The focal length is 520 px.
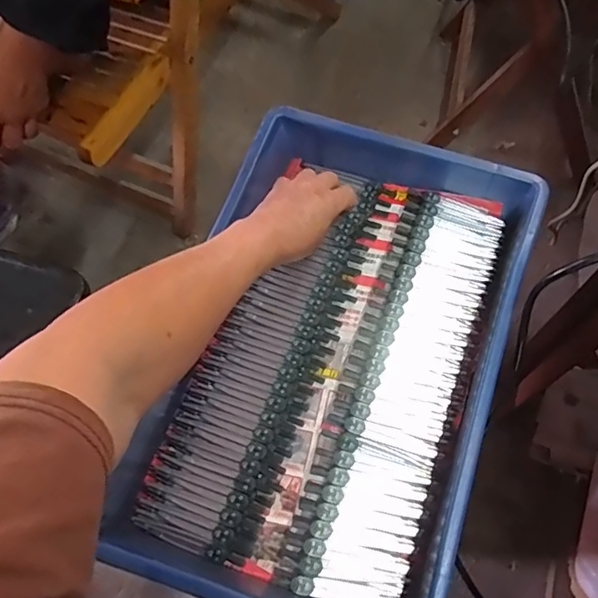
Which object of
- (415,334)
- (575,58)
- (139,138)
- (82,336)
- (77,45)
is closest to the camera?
(82,336)

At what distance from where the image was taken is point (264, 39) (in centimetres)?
126.5

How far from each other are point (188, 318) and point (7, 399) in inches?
4.58

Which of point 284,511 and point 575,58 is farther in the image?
point 575,58

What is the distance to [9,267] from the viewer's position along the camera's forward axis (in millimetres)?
526

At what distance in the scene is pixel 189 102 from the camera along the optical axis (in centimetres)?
92.5

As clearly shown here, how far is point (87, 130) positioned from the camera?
83.2cm

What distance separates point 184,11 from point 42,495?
0.79 meters

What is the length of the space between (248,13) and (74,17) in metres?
0.72

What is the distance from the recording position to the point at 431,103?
1149mm

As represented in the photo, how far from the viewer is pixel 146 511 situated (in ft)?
1.52

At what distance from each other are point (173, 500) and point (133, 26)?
2.721ft

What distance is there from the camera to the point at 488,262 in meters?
0.51

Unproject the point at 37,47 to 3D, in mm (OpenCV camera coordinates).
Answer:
(-311, -304, 698)

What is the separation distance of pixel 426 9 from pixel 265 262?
3.600 feet

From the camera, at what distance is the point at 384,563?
0.42 meters

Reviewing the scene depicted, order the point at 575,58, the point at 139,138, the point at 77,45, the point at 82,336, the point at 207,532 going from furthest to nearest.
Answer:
the point at 139,138 > the point at 575,58 > the point at 77,45 > the point at 207,532 > the point at 82,336

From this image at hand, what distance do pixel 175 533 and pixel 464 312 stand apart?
0.33 metres

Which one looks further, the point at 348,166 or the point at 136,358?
the point at 348,166

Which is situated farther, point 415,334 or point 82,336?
point 415,334

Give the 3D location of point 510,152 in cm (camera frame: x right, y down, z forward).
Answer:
(47.3, -32.5, 110.1)

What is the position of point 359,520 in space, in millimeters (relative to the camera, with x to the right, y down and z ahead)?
(54, 189, 431)

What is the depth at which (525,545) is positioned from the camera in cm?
79.1
